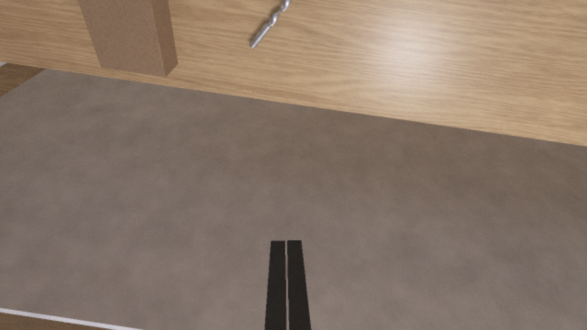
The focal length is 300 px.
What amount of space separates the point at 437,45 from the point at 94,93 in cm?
91.9

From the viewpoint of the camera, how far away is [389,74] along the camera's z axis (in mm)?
320

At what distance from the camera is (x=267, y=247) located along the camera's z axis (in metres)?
0.559

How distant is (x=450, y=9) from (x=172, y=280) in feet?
1.728

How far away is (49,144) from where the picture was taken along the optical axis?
697 millimetres

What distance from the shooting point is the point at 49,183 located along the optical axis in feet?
2.016

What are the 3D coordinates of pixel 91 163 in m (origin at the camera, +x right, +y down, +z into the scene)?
(-0.449, -0.003, 0.666)

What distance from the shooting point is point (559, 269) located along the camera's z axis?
0.586 metres

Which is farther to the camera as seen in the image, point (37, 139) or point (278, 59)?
point (37, 139)

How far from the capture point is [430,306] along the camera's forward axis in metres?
0.507

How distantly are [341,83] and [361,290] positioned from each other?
0.362 m

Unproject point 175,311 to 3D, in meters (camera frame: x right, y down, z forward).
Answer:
(-0.182, 0.225, 0.462)

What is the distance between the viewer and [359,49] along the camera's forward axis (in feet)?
1.000

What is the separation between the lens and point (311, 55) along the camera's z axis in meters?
0.315

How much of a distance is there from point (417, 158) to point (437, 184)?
9.6 cm

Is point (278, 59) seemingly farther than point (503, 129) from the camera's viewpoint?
No

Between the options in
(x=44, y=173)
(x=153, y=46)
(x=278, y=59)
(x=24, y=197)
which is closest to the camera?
(x=153, y=46)
